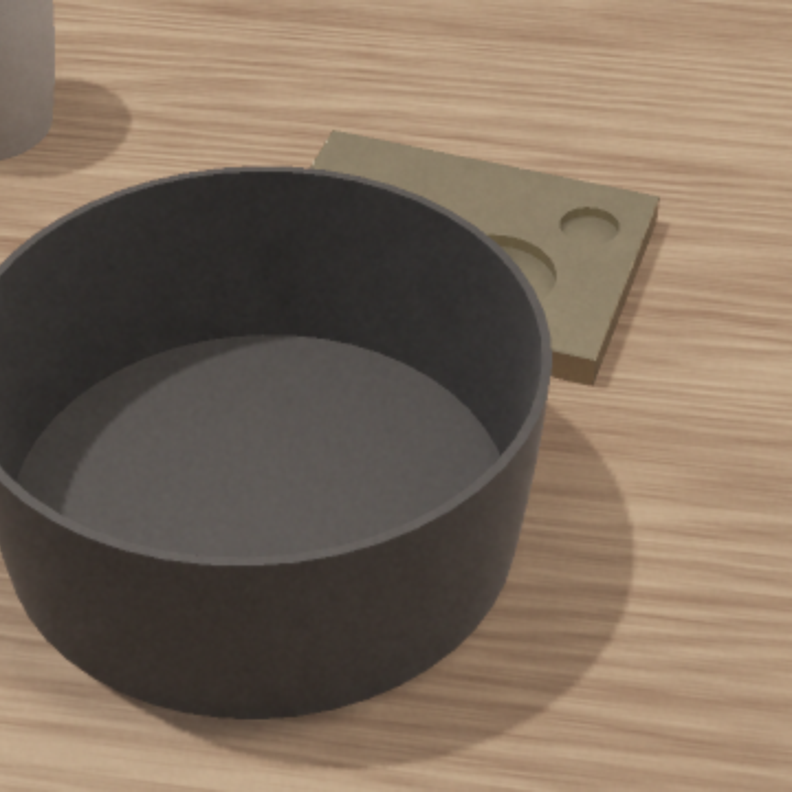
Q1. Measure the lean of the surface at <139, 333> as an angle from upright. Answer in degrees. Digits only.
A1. 6

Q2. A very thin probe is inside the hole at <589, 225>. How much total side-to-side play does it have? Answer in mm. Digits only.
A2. 17

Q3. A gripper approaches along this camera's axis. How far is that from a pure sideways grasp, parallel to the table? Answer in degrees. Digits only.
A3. 43

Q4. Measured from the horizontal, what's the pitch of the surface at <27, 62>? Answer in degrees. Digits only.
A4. 86

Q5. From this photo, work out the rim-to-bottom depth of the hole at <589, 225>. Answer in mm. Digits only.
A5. 3

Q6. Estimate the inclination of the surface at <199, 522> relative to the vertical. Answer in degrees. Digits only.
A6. 90

